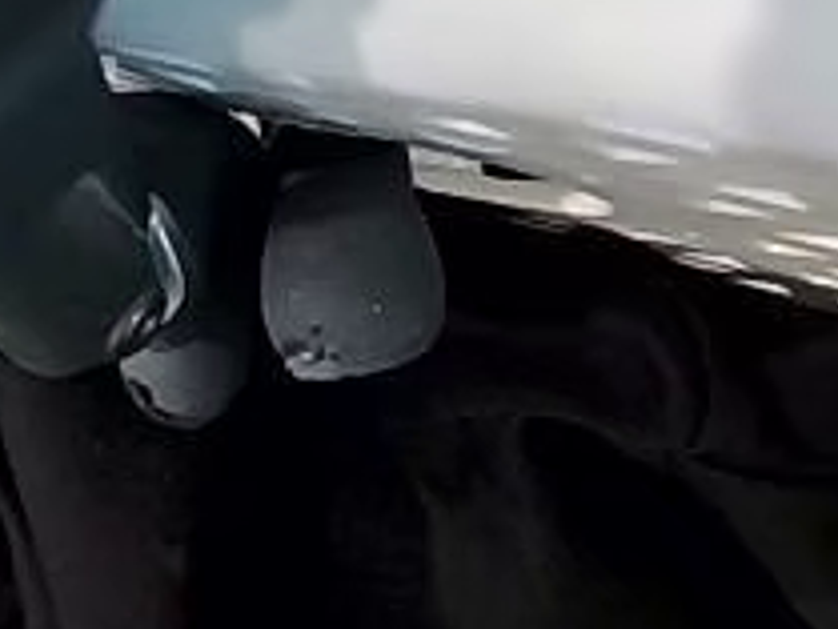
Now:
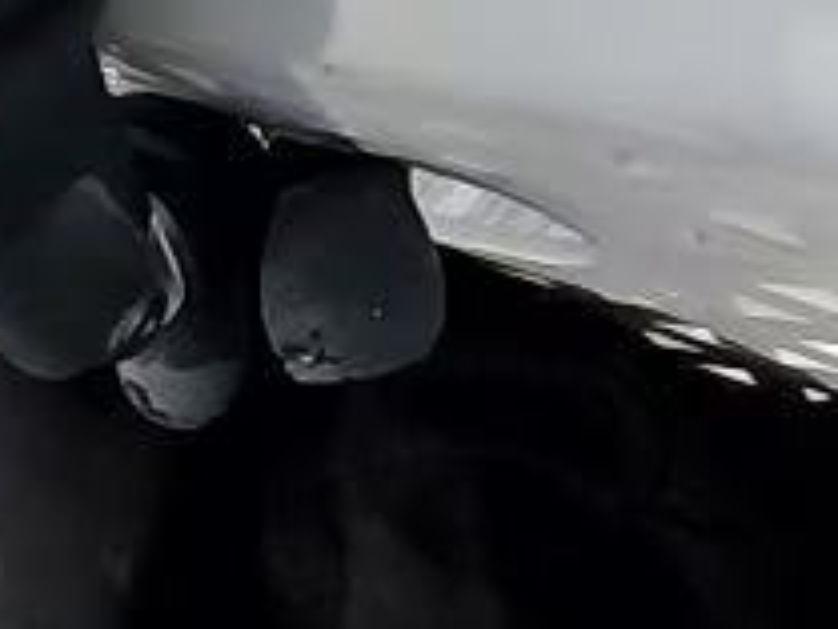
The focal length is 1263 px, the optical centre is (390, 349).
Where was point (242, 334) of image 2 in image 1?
on the gripper
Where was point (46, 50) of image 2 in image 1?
on the gripper
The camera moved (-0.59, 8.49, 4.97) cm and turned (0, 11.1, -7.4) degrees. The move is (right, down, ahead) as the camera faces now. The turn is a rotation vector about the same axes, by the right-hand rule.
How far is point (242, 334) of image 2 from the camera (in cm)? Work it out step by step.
Match in image 1: it moves with the camera, so can't triangulate
Estimated depth ≈ 11.4 cm
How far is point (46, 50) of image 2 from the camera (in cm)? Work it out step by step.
Match in image 1: it moves with the camera, so can't triangulate
Estimated depth ≈ 7.4 cm
